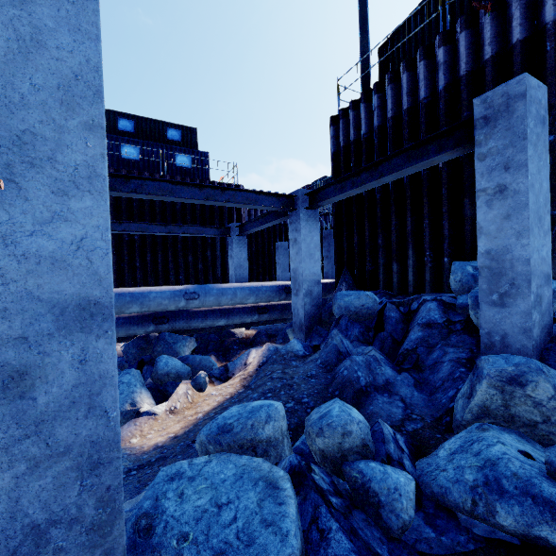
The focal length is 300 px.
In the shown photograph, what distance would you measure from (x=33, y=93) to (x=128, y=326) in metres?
7.85

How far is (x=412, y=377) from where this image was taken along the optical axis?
177 inches

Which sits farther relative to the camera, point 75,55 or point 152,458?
point 152,458

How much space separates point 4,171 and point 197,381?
19.1 feet

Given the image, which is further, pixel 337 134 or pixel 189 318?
pixel 337 134

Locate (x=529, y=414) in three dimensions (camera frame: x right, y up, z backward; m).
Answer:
(2.40, -1.31, -2.79)

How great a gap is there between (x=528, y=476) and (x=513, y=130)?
12.5ft

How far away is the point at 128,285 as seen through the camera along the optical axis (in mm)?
14724

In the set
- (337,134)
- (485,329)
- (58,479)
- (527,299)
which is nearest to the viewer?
(58,479)

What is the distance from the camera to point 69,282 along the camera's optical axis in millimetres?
1388

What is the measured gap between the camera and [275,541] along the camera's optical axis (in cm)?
175

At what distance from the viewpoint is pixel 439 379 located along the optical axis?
4.17m

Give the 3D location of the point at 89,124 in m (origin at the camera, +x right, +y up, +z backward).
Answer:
(-0.87, 0.71, -1.44)

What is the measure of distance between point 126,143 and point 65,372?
19.1 m

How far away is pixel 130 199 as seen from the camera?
14.9 metres

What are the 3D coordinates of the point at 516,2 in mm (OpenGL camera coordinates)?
(4513, 5198, -5685)

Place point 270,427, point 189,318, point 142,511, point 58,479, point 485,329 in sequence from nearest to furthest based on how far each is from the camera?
point 58,479
point 142,511
point 270,427
point 485,329
point 189,318

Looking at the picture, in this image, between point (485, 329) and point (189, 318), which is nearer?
point (485, 329)

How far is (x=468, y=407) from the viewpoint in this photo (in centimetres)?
315

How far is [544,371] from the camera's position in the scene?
9.04 ft

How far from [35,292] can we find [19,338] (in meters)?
0.20

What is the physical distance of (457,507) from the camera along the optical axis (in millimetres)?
2241

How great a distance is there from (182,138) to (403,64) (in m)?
16.8
